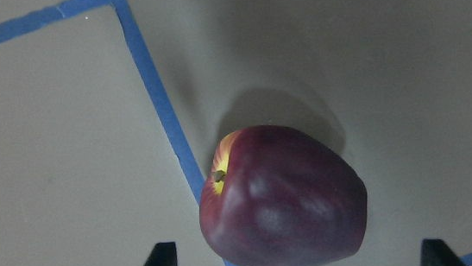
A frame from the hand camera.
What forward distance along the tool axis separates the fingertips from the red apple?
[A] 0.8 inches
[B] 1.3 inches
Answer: A
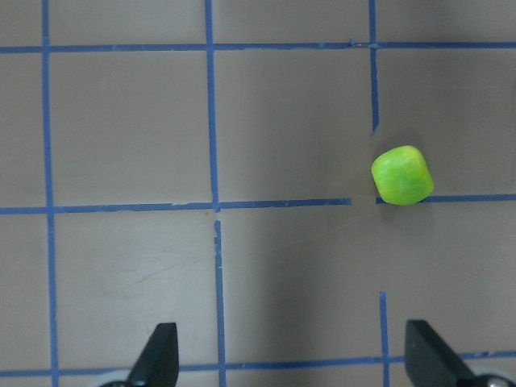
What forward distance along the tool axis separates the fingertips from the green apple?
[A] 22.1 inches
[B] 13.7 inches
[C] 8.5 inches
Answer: B
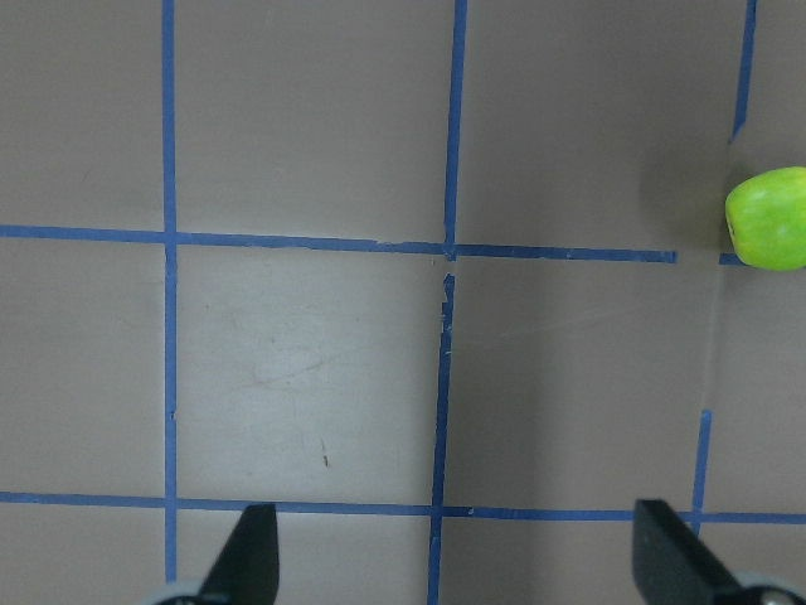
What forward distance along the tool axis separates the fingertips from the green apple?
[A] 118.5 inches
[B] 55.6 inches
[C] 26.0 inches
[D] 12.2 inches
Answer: D
